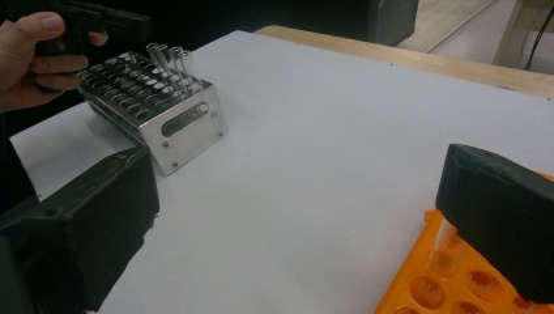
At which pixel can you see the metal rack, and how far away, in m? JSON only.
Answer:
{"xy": [162, 110], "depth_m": 0.307}

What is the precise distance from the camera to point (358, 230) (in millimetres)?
248

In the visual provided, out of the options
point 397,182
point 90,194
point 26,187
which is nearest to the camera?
point 90,194

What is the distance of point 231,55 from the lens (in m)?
0.57

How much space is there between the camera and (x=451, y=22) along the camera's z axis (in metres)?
2.20

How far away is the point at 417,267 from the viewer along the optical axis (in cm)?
17.1

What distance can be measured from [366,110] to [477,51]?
6.431ft

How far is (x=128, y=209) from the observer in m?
0.07

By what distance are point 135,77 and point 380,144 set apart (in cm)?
33.0

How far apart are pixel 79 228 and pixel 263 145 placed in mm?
299

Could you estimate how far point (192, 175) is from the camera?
1.087 feet

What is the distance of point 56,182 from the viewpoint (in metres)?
0.36

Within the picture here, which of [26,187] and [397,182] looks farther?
[26,187]

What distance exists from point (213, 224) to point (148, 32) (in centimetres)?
23.3

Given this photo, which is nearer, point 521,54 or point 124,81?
point 124,81

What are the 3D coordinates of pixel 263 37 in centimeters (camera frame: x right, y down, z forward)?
(-2.9, -26.5, 62.3)

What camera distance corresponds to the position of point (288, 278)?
0.746 feet

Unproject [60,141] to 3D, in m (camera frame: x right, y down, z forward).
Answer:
(-0.326, -0.024, 0.425)
